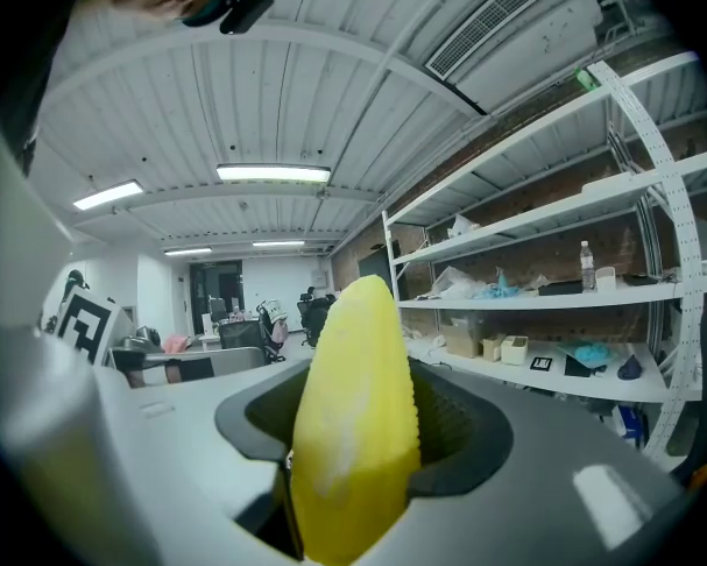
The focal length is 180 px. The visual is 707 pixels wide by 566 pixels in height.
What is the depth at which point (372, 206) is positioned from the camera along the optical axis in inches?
113.37

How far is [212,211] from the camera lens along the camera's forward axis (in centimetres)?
251.5

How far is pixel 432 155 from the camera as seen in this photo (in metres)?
1.482

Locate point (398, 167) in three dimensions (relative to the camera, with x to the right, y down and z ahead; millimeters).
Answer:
(614, -1601, 2084)

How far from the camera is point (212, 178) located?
1712mm

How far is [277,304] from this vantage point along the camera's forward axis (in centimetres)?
268.4

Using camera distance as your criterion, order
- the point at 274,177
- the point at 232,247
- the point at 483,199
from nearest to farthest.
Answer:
the point at 483,199, the point at 274,177, the point at 232,247

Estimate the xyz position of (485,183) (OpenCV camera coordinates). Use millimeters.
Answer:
(931, -707, 944)

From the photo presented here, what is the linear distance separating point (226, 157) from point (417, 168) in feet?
7.230

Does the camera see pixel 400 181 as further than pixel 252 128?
Yes

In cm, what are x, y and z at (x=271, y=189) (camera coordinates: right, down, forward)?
(-112.2, -126.3, 209.0)

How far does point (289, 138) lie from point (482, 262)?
2264 mm

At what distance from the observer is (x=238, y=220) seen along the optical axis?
10.033 feet

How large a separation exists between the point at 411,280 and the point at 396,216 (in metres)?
1.048

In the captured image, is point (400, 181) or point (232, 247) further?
point (232, 247)

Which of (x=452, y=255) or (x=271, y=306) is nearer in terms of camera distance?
(x=452, y=255)

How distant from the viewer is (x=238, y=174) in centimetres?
136.6

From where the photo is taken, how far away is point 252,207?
2708mm

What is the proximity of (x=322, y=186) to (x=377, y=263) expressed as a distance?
1365 millimetres

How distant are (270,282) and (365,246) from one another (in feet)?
10.901

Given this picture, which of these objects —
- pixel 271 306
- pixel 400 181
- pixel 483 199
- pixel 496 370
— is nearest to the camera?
pixel 496 370

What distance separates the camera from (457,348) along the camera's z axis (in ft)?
3.552

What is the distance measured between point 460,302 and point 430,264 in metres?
0.969
